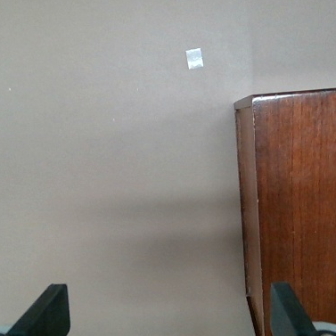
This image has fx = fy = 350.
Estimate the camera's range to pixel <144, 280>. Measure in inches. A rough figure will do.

24 in, roughly.

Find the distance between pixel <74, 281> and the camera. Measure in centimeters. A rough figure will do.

63 cm or so.

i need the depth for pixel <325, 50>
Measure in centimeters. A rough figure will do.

Pixel <325, 50> sits about 54 cm away.

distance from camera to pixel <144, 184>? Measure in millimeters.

Somewhere near 590 mm.

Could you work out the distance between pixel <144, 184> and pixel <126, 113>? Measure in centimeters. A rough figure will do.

Close to 12 cm.

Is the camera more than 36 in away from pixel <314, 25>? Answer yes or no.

no

